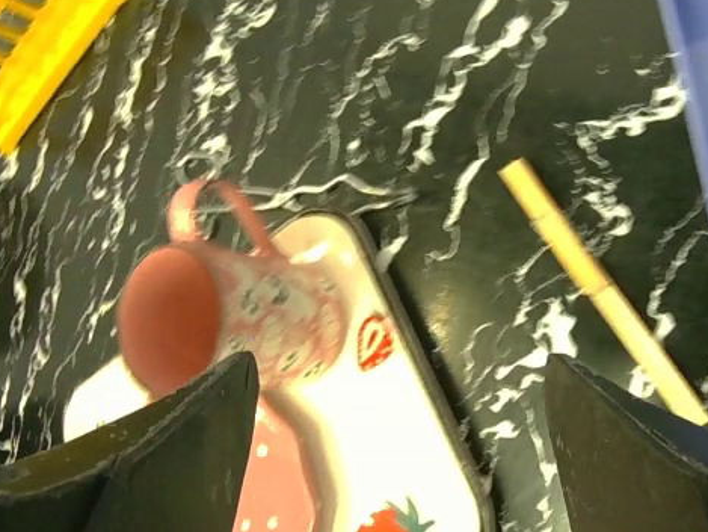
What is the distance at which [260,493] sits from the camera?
42.4cm

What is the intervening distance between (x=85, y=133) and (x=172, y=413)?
22.44 inches

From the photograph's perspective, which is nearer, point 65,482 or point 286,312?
point 65,482

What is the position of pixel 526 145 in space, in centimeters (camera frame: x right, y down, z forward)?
(10.6, -7.4, 35.8)

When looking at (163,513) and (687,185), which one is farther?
(687,185)

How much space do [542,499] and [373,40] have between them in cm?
32.6

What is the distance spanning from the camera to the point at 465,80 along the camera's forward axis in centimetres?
38.4

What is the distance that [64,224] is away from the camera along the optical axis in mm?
607

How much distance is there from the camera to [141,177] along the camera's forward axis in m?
0.550

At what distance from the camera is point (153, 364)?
1.116ft

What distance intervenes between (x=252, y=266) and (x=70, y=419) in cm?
30.9

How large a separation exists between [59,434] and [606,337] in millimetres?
510

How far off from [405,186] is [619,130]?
0.140 m

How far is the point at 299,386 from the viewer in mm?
426

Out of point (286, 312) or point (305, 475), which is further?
point (305, 475)

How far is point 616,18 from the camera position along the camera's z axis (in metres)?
0.335

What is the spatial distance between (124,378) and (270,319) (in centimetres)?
24.3

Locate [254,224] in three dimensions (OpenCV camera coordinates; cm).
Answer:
(-6.4, -2.7, 39.2)

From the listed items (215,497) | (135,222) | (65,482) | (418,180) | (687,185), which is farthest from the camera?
(135,222)

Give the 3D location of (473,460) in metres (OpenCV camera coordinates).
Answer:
(0.073, 0.119, 0.352)

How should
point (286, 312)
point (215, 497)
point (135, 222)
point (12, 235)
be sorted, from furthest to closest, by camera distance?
point (12, 235) > point (135, 222) > point (286, 312) > point (215, 497)

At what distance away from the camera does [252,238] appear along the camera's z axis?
0.397 m

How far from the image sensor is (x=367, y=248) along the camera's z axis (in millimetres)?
394
